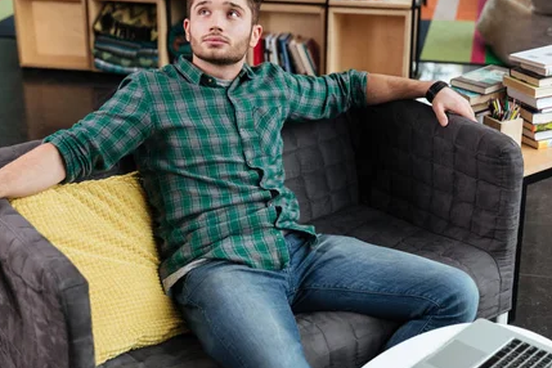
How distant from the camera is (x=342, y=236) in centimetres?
245

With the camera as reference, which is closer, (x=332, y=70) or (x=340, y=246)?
(x=340, y=246)

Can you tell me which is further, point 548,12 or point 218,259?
point 548,12

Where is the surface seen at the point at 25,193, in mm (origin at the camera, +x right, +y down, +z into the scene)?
(-527, 20, 1999)

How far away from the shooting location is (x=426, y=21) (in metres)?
6.33

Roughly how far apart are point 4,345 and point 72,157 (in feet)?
1.37

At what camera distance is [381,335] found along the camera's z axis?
220cm

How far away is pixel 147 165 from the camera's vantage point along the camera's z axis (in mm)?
2239

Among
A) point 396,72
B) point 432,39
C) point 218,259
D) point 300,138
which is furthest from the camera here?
point 432,39

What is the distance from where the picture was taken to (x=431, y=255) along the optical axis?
244cm

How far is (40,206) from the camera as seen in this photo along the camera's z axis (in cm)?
206

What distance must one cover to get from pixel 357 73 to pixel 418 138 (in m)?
0.25

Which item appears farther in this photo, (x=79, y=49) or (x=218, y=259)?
(x=79, y=49)

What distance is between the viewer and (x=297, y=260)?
7.41 ft

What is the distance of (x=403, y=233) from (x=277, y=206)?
47 centimetres

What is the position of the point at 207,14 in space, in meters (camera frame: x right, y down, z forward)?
(-0.17, -0.41, 2.28)

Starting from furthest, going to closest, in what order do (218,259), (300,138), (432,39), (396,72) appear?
(432,39), (396,72), (300,138), (218,259)

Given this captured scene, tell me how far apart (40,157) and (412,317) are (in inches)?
36.2

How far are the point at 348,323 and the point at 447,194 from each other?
0.56 meters

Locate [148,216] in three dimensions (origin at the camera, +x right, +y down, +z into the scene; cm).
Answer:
(-30, 8, 227)

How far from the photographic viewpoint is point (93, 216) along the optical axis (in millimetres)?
2143

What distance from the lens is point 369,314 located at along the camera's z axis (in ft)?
7.27

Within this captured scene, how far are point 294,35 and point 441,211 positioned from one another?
2.63 m
